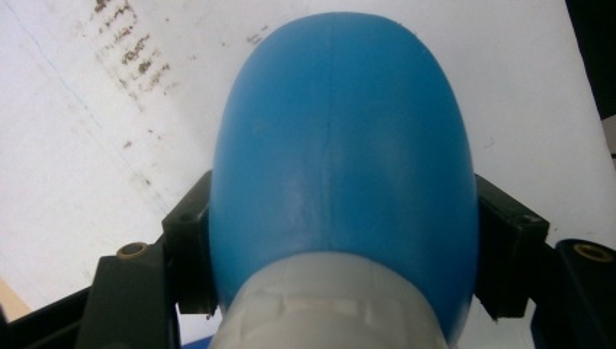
> Which sits in front relative to the camera, the spot at pixel x=180, y=55 or the spot at pixel x=329, y=188? Answer in a sentence.
The spot at pixel x=329, y=188 sits closer.
> Distance of the spot at pixel x=9, y=140 from the lens? Tell me briefly.
9.8 in.
> Can you see whether the spot at pixel x=565, y=224 or the spot at pixel x=342, y=181 is farther from the camera? Answer in a sentence.
It would be the spot at pixel x=565, y=224.
> The spot at pixel x=166, y=92 is how far from the camera? Tell me briefly.
Approximately 8.6 in.
> If you measured straight from the spot at pixel x=565, y=224 to the spot at pixel x=342, y=181 with a ruler, what would you get? Answer in a sentence.
They're about 8.8 in apart.
